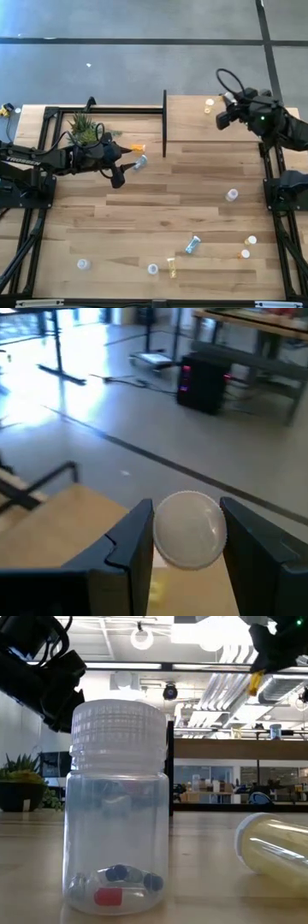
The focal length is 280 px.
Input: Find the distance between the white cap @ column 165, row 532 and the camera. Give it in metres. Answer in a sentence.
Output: Measured from the camera, the white cap @ column 165, row 532 is 0.09 metres away.
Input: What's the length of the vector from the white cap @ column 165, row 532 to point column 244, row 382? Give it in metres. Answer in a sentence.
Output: From the white cap @ column 165, row 532 to point column 244, row 382 it is 3.15 metres.
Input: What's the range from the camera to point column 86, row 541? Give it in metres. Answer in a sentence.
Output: Along the camera's viewing axis, point column 86, row 541 is 0.29 metres out.
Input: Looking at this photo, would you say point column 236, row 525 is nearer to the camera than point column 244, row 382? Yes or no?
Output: yes
